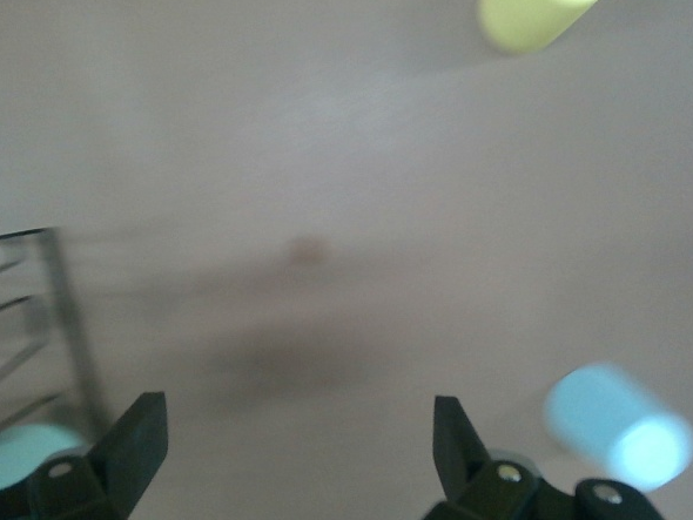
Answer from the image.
Suppose the left side of the image were blacked out. Would the part of the holder at (26,321) be hidden?
yes

If the wrist turned the camera away from the holder at (26,321), would it be turning right or left?
right

